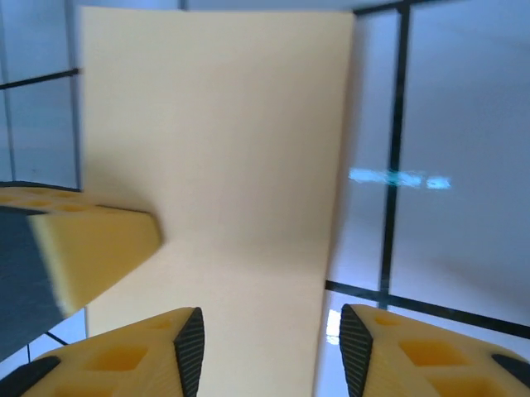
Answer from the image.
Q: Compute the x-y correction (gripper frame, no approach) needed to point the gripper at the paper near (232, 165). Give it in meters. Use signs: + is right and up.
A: [-0.017, 0.021]
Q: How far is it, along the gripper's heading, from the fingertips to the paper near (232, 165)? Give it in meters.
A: 0.071
